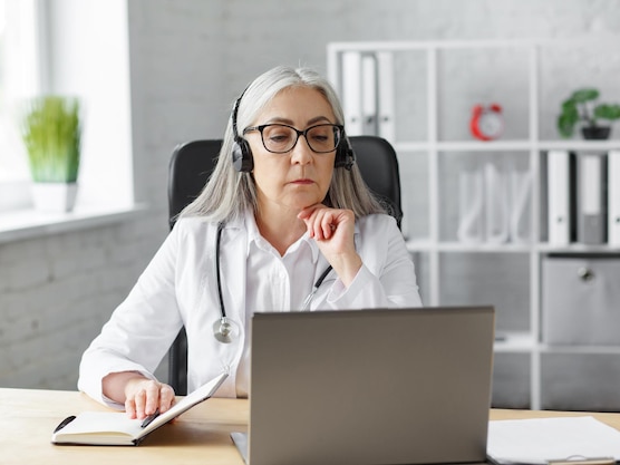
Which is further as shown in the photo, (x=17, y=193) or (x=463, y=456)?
(x=17, y=193)

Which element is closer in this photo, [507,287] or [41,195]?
[41,195]

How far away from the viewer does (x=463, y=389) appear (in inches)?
51.1

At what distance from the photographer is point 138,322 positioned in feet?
6.57

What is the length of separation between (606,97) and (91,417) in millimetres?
2980

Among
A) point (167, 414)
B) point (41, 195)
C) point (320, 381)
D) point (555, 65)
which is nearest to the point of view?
point (320, 381)

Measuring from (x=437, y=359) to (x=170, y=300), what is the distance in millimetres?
891

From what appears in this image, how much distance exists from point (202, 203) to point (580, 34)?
7.94 ft

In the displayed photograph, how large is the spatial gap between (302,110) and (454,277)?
236 cm

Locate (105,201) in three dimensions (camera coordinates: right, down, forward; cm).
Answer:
(-73, -11, 368)

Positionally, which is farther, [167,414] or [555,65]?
[555,65]

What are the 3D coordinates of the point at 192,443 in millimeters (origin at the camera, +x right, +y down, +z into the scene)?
(-174, 312, 1514)

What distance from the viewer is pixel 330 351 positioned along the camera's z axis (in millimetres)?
1259

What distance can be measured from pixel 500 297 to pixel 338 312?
3044 millimetres

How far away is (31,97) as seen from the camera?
10.6ft

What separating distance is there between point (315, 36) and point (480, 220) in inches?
42.4

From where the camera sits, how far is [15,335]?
3060mm

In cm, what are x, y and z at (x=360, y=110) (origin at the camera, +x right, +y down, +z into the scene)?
(19, -44, 374)

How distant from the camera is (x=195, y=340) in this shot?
2004 millimetres

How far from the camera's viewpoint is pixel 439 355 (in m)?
1.28

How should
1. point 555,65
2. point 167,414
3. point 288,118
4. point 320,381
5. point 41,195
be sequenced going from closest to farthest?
point 320,381
point 167,414
point 288,118
point 41,195
point 555,65

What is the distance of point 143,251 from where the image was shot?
3802 mm

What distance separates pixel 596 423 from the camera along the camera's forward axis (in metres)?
1.56
